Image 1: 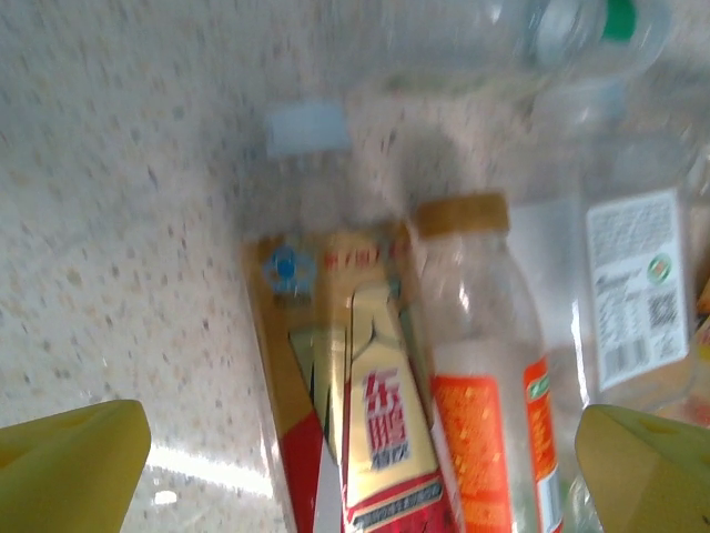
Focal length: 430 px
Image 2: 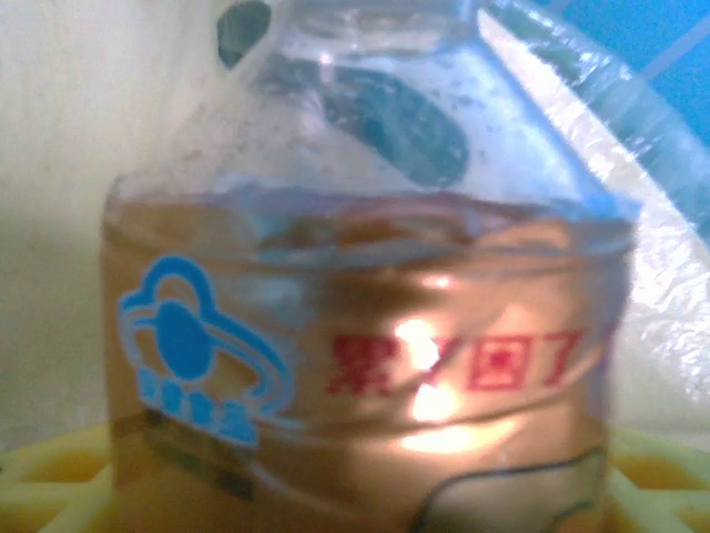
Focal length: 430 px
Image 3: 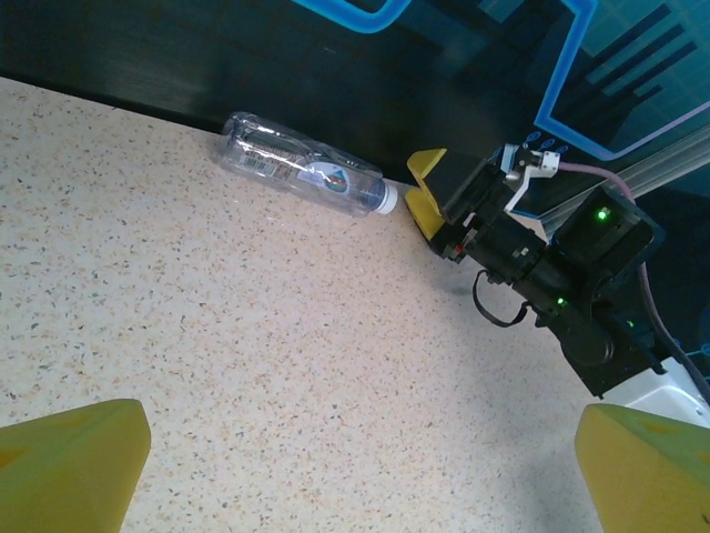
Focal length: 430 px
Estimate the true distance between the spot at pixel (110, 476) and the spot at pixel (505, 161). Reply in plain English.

Roughly 17.2 in.

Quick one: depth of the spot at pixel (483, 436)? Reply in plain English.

17.5 in or so.

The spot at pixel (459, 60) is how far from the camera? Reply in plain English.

Its depth is about 15.4 in.

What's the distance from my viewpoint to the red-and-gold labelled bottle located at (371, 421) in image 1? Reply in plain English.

Roughly 5.5 in from the viewpoint.

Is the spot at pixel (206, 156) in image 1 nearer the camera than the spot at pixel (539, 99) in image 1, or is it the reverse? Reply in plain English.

Going with the spot at pixel (206, 156) in image 1.

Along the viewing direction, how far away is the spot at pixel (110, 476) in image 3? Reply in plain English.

Approximately 3.2 in.

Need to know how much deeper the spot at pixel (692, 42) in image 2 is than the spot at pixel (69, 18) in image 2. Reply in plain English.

The gap is 1.2 in.

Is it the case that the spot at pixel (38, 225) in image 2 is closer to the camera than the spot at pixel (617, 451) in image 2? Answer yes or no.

no

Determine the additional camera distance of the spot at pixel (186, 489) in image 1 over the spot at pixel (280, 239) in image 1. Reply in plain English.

I'd say 1.8 in.

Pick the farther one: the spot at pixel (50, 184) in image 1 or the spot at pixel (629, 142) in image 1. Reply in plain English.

The spot at pixel (629, 142) in image 1 is further.

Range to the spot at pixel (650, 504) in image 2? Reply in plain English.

Estimated at 2.2 in.

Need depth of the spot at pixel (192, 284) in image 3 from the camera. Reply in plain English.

Depth: 12.7 in.

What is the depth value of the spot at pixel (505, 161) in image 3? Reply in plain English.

Close to 17.4 in.

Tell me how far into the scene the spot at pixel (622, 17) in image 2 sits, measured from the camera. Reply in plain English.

It's roughly 5.3 in from the lens.

